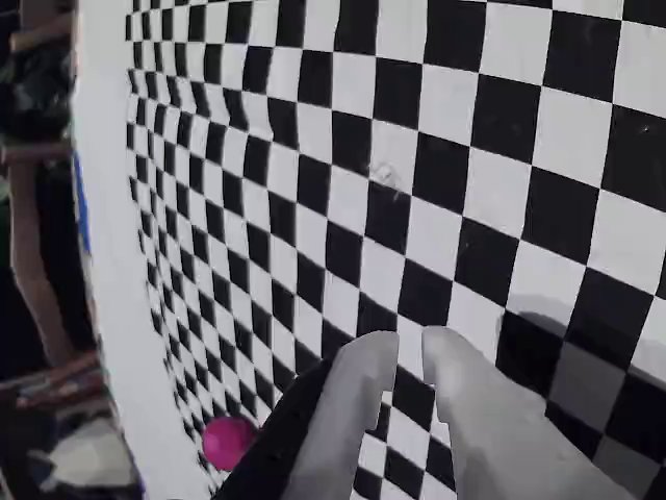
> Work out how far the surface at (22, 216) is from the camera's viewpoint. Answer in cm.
Around 70.3 cm.
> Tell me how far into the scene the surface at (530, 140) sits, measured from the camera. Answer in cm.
The depth is 13.6 cm.
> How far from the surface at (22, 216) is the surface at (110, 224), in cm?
Roughly 39.3 cm.
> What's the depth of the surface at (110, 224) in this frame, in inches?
About 17.8 in.
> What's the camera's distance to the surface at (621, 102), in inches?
It's 4.5 in away.
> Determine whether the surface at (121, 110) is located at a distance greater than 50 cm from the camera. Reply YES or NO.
NO
